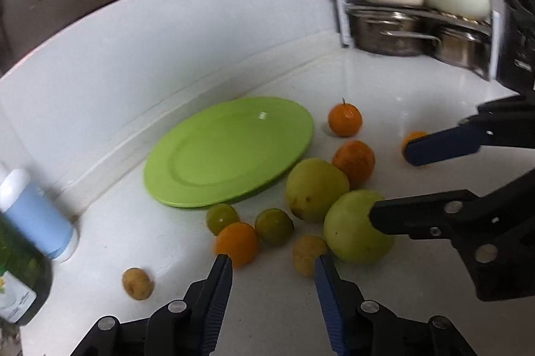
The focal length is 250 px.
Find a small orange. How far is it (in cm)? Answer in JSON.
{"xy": [236, 243], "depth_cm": 17.5}
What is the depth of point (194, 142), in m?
0.33
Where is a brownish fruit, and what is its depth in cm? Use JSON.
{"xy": [137, 284], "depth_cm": 17.1}
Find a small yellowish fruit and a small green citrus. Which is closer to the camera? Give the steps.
Small yellowish fruit: pixel (307, 255), depth ~ 15.9 cm
Small green citrus: pixel (274, 227), depth ~ 18.3 cm
Comparison: 15.9 < 18.3
Answer: small yellowish fruit
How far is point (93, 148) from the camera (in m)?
0.29
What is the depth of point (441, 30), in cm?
37.8
